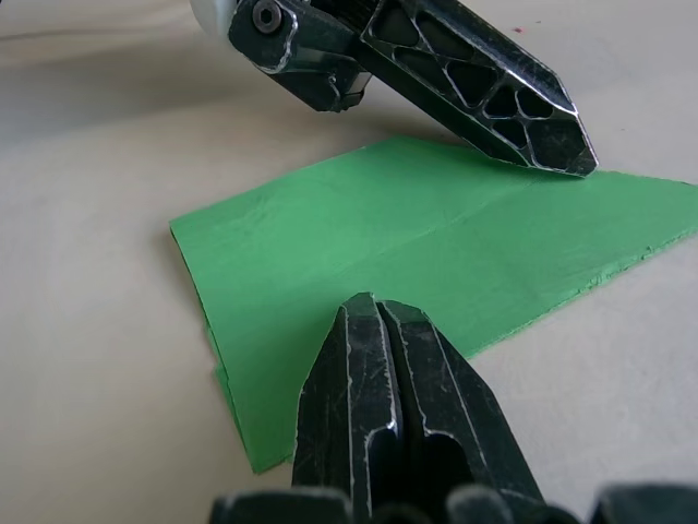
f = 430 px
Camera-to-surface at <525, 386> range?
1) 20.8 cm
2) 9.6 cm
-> 2)
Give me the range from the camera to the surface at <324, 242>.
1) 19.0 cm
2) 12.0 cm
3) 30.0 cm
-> 2)
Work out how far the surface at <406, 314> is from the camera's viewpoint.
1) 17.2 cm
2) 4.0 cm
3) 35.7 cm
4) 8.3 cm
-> 4)
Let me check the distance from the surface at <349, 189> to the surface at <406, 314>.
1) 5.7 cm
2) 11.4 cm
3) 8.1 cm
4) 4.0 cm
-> 1)
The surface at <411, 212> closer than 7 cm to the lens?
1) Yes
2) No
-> 2)
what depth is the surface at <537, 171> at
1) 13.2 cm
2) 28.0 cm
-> 1)
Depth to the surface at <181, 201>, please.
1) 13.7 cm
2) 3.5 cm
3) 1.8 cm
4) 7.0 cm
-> 1)
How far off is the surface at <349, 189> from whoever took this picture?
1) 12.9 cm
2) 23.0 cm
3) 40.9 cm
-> 1)
